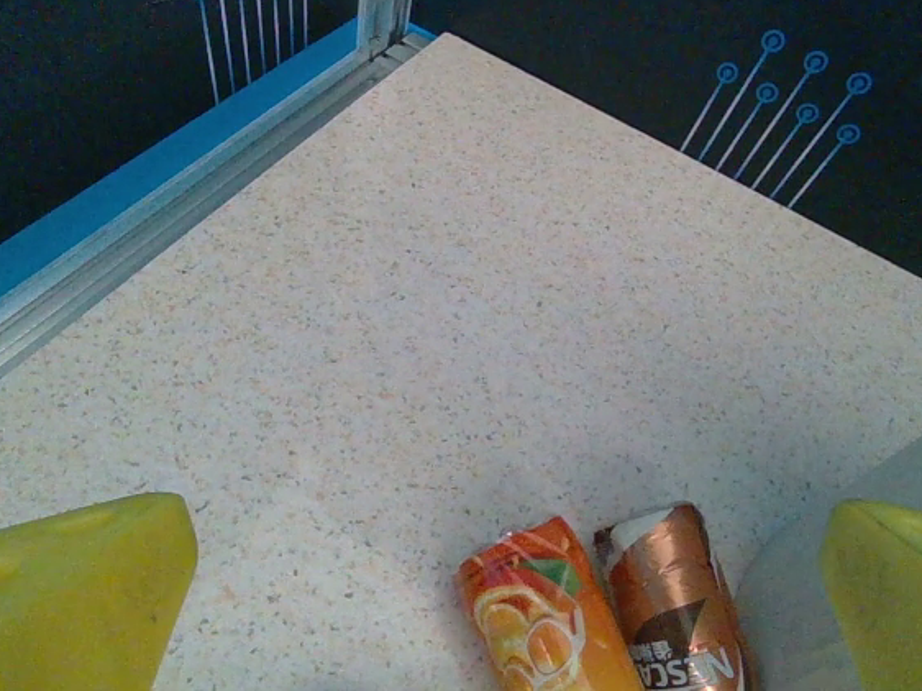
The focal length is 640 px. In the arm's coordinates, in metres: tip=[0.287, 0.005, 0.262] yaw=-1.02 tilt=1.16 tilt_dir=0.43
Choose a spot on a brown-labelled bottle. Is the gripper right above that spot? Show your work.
Brown-labelled bottle: at (678, 609)
Where the gripper would land: below the picture
Gap right in the picture ≈ 0.134 m
Gap up in the picture ≈ 0.036 m
Picture right, in the arm's axes = (cos(yaw), sin(yaw)) = (cos(-1.02), sin(-1.02)) = (0.523, -0.852)
Picture up, in the arm's axes = (-sin(yaw), cos(yaw)) = (0.852, 0.523)
Move = gap right * picture right + gap up * picture up = 0.134 * (0.523, -0.852) + 0.036 * (0.852, 0.523) = (0.101, -0.095) m
New position = tip + move = (0.287, 0.005) + (0.101, -0.095) = (0.388, -0.090) m
Distance to move = sqrt(0.101^2 + (-0.095)^2) = 0.139 m
Lined up (within 0.02 m)? 0.139 >= 0.02, so no
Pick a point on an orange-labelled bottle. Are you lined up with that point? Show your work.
Orange-labelled bottle: at (538, 609)
Where the gripper would land: below the picture
Gap right in the picture ≈ 0.067 m
Gap up in the picture ≈ 0.033 m
Picture right, in the arm's axes = (cos(yaw), sin(yaw)) = (cos(-1.02), sin(-1.02)) = (0.523, -0.852)
Picture up, in the arm's axes = (-sin(yaw), cos(yaw)) = (0.852, 0.523)
Move = gap right * picture right + gap up * picture up = 0.067 * (0.523, -0.852) + 0.033 * (0.852, 0.523) = (0.063, -0.040) m
New position = tip + move = (0.287, 0.005) + (0.063, -0.040) = (0.350, -0.035) m
Distance to move = sqrt(0.063^2 + (-0.040)^2) = 0.075 m
Lined up (within 0.02 m)? 0.075 >= 0.02, so no
